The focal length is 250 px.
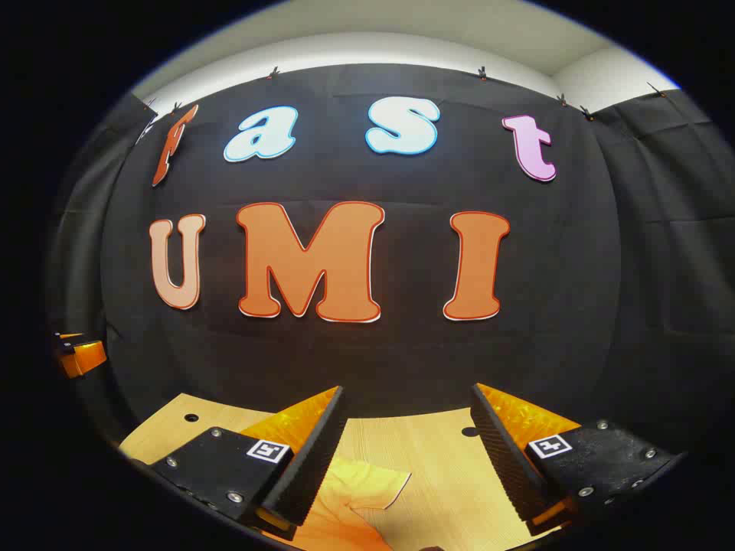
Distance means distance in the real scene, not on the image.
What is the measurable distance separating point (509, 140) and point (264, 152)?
71.4 cm

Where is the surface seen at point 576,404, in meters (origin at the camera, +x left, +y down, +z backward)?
(-0.880, 0.643, -0.617)

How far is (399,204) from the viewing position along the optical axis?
1.836 ft

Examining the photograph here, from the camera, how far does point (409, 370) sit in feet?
2.004

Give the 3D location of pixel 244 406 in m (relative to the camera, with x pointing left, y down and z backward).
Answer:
(0.435, 0.486, -0.637)

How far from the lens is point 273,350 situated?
1.979 feet

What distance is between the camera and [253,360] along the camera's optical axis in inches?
24.01

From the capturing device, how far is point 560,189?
55.7 cm

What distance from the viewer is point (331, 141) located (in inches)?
21.48

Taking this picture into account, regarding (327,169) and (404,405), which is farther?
(404,405)

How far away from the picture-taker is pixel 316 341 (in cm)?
59.7

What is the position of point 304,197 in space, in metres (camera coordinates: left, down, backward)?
(0.158, -0.213, -0.559)

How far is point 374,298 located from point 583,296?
2.254 ft

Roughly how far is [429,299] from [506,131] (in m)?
0.646

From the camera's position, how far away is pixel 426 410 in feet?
2.106

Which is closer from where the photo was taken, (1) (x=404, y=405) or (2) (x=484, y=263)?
(2) (x=484, y=263)

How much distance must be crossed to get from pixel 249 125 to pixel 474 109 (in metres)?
0.686

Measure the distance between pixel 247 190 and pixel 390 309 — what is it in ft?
1.676

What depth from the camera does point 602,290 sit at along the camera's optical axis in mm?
564

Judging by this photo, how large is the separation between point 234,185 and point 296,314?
1.402 ft
